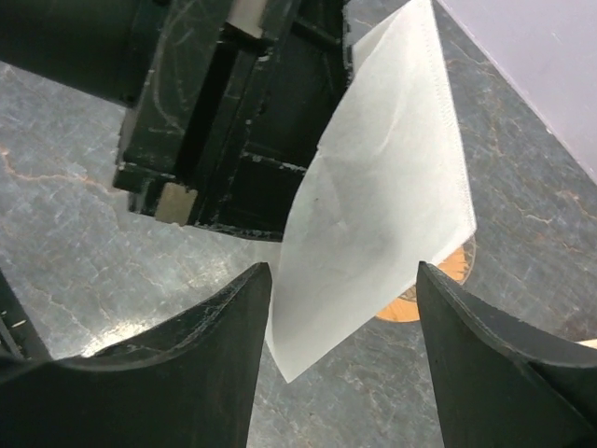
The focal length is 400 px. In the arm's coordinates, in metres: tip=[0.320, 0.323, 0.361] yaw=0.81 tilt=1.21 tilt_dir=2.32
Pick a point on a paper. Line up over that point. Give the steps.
Paper: at (381, 215)
Where the gripper would land: (341, 273)
Gap right in the image ≈ 0.014 m
Gap up in the image ≈ 0.022 m
Image right, in the arm's axes = (cos(yaw), sin(yaw)) = (cos(0.81), sin(0.81)) = (0.689, 0.724)
Image up, in the arm's axes = (-sin(yaw), cos(yaw)) = (-0.724, 0.689)
Move = gap right · image right + gap up · image up = 0.014 · (0.689, 0.724) + 0.022 · (-0.724, 0.689) = (-0.006, 0.025) m
Target = tip + move = (0.320, 0.323) + (-0.006, 0.025) = (0.314, 0.348) m
Distance to move = √((-0.006)² + 0.025²) = 0.026 m
Lined up before the move (within 0.02 m)? 0.026 ≥ 0.02, so no
